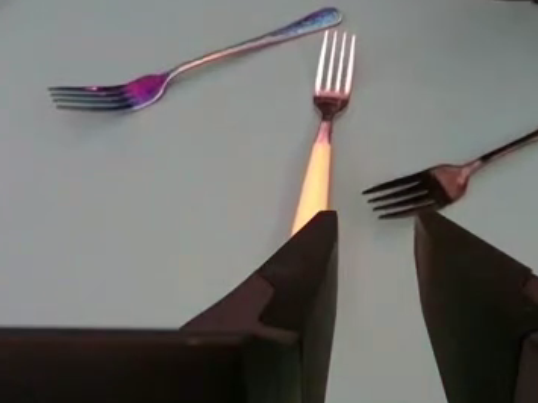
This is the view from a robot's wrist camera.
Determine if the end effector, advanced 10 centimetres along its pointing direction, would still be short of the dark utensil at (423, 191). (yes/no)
yes
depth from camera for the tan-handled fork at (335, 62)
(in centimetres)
~34.3 centimetres
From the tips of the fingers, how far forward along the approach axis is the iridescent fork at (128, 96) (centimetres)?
~20.4 centimetres
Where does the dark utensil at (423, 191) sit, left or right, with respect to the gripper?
right
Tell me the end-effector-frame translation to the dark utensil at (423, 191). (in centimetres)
right 4.3 centimetres, down 6.6 centimetres, forward 15.8 centimetres
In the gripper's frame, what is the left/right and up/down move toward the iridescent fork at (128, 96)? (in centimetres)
left 13.8 centimetres, down 2.2 centimetres
